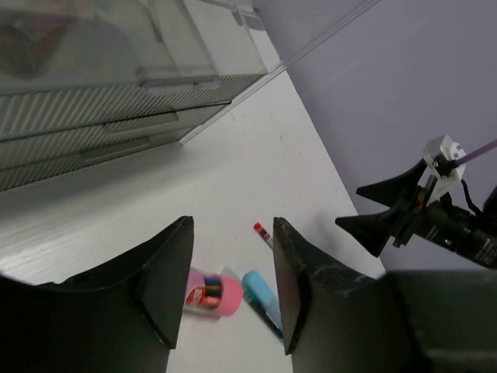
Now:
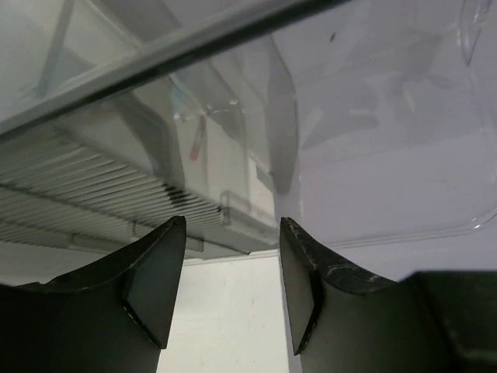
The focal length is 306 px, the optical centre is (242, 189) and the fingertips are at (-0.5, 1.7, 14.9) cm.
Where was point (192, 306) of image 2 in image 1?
[215, 165]
